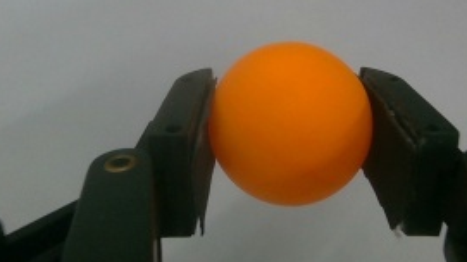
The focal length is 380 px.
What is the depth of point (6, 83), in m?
0.181
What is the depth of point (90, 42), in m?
0.202
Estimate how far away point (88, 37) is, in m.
0.203
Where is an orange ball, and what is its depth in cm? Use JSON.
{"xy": [292, 109], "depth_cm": 6.8}
